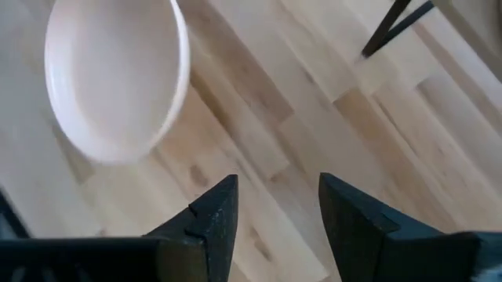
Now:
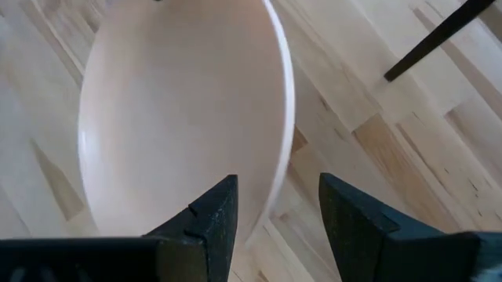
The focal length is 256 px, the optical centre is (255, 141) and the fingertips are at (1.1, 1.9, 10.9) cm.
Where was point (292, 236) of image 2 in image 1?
[282, 197]
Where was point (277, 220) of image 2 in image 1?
[268, 183]
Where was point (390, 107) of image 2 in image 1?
[366, 80]
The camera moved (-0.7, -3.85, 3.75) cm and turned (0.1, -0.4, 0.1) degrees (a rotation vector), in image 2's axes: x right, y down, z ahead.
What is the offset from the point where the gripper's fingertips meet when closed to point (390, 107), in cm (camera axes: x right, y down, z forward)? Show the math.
Same point in image 1: (366, 80)
Lens distortion: small
Corrected for the turn = (366, 80) rotated by (-0.1, 0.4, -0.1) degrees = (368, 80)
Disparity in y = 80 − 107 = -27 px
Pixels from centre = 80 − 141 = -61 px
Depth = (focal length × move down − pixels from centre × move ahead) / disparity = (256 × (-3.85) − (-61) × 3.75) / (-27) = (-985.6 − (-228.75)) / (-27) = -756.85 / (-27) = 28.0 cm
Right of the camera ≈ 14.9 cm
Down from the camera ≈ -3.8 cm
Offset = (right, down, depth) − fingertips = (14.9, -3.8, 28.0) − (1.1, 1.9, 10.9) = (13.8, -5.7, 17.1) cm
Between the fingers? no
